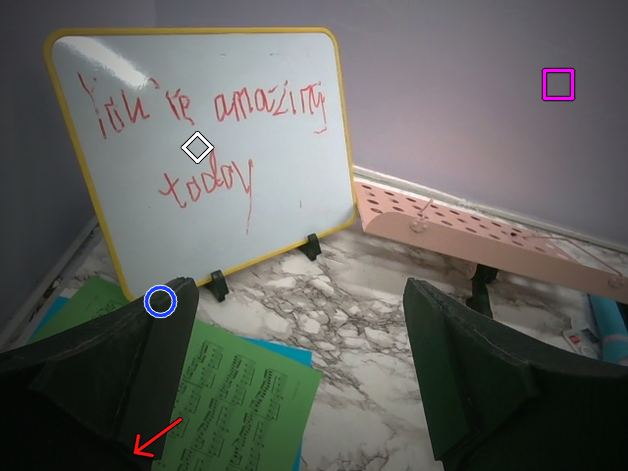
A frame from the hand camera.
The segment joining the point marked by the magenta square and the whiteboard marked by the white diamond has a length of 22.5 inches.
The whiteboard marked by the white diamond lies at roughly 17.0 inches from the camera.
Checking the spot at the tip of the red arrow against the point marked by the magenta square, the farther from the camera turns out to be the point marked by the magenta square.
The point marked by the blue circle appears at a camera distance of 4.5 inches.
